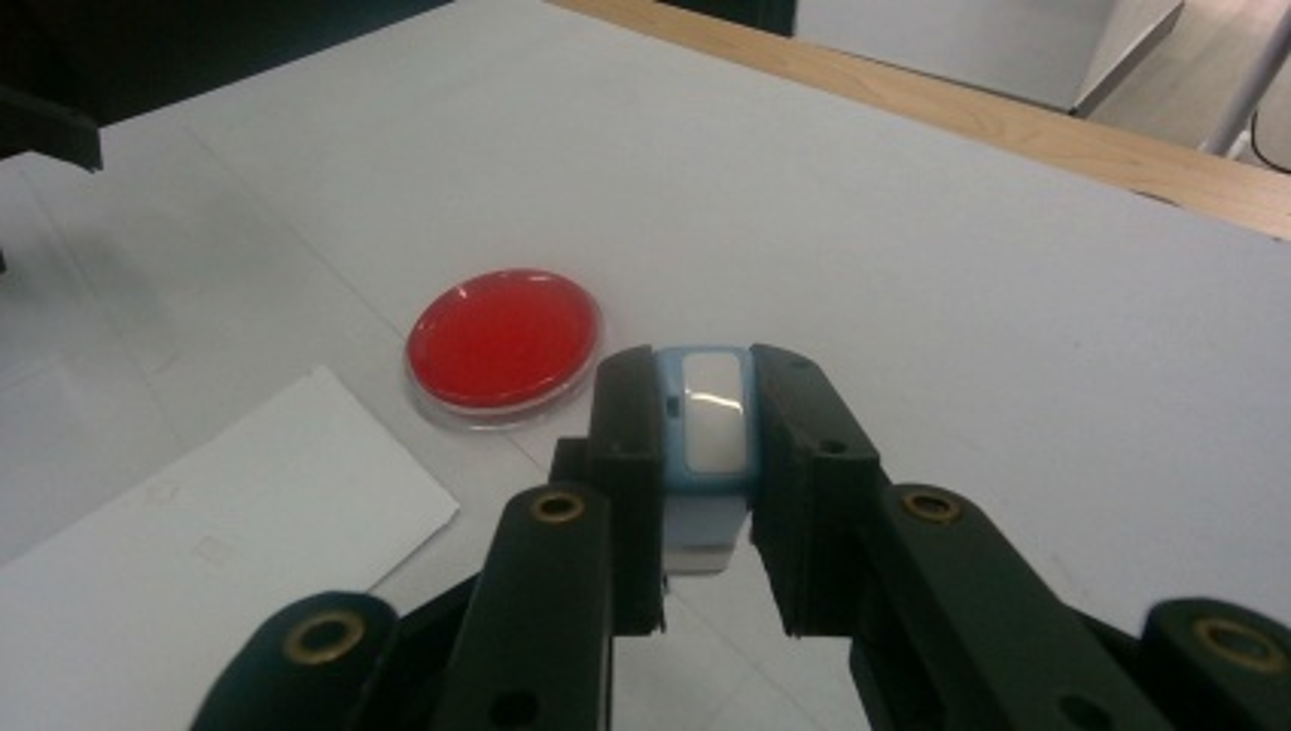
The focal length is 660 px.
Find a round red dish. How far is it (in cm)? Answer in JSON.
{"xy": [503, 336], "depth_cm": 26.5}
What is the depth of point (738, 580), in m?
0.20
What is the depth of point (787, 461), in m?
0.08
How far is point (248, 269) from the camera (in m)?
0.33
